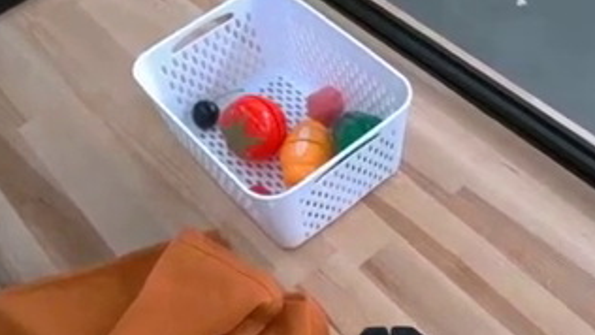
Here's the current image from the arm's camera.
Before I do anything, I need to know how wide the red tomato @ (253, 117) is. I need it in m. Roughly is fine. Format: JSON -> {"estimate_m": 0.05}
How far off is the red tomato @ (253, 117) from whoever took this picture? I need it in m. Roughly is fine. Format: JSON -> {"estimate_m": 0.49}
